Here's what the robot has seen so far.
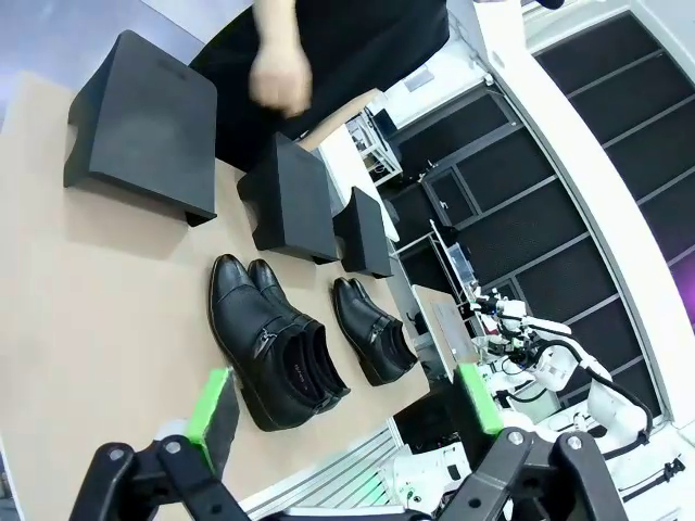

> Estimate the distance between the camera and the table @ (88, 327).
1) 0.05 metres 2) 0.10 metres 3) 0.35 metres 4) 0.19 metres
3
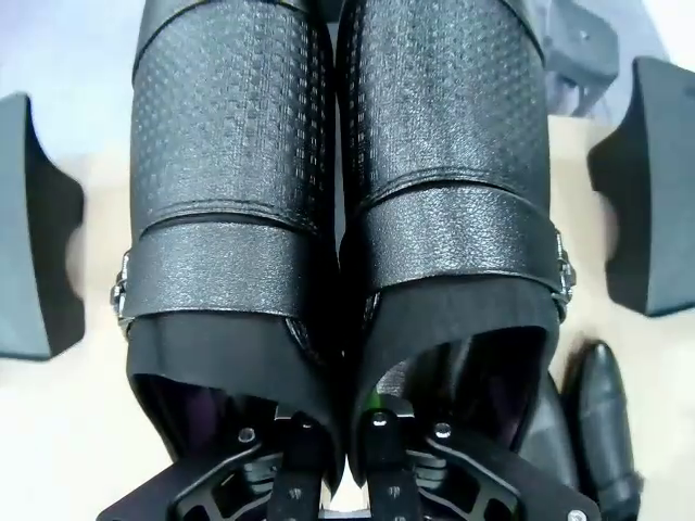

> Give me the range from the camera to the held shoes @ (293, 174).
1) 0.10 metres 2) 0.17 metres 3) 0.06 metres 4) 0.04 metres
1
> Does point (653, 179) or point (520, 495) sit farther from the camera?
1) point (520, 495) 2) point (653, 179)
2
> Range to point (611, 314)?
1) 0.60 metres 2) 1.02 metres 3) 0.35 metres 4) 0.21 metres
3
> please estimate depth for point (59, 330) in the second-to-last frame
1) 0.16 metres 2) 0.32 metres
2
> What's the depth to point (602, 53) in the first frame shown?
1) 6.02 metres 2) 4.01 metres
2
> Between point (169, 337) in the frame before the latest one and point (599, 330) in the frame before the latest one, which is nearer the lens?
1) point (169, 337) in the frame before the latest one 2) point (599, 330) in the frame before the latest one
1
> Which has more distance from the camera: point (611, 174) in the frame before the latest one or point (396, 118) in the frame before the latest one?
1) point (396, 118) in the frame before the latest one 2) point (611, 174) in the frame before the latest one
1
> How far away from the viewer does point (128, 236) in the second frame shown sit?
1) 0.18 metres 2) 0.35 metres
2
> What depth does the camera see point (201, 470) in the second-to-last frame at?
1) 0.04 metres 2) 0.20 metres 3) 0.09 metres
3
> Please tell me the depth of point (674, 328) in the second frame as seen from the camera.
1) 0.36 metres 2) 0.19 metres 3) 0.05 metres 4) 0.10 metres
1
